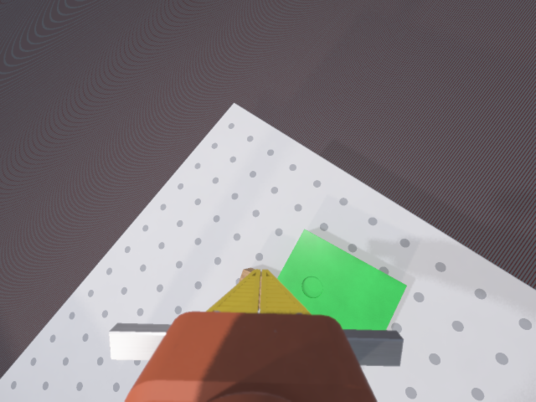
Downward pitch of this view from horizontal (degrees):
72 deg
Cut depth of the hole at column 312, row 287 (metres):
0.005 meters
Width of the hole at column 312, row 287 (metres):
0.029 meters
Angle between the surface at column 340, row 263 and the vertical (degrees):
90 deg
